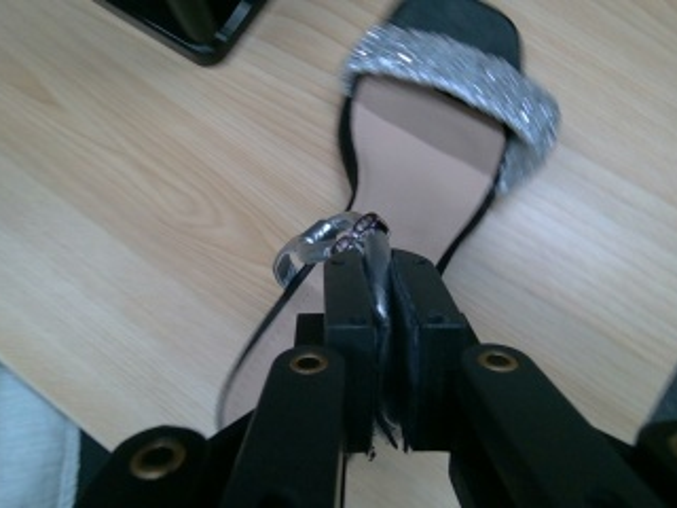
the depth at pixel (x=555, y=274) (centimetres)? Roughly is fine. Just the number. 22
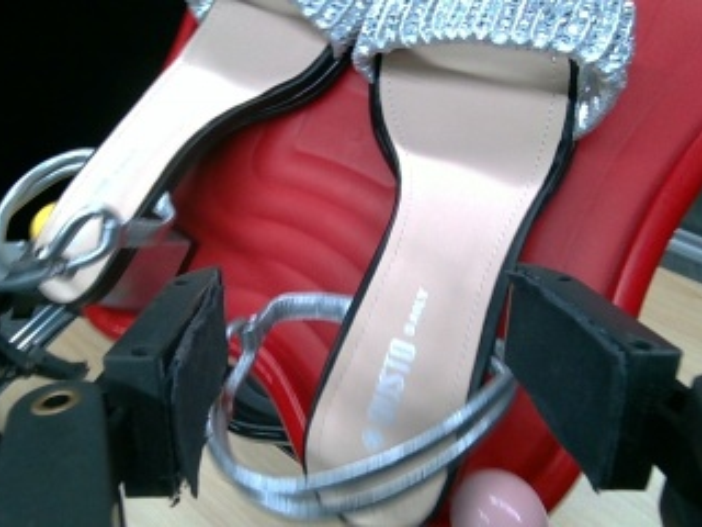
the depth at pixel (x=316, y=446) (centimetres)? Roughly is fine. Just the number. 16
